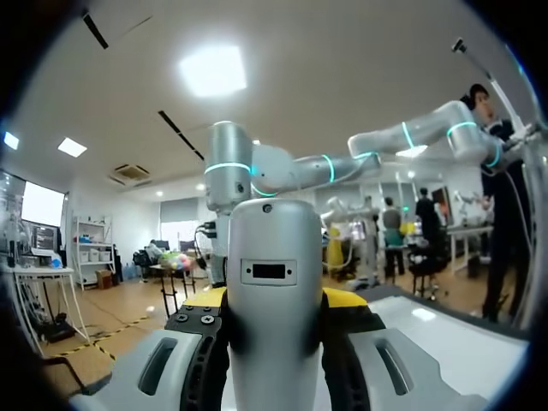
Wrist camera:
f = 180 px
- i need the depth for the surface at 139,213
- 4.186 m
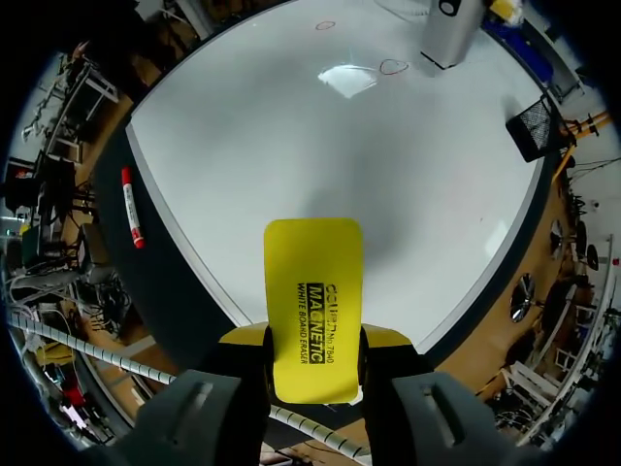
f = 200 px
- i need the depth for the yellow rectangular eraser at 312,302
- 0.088 m
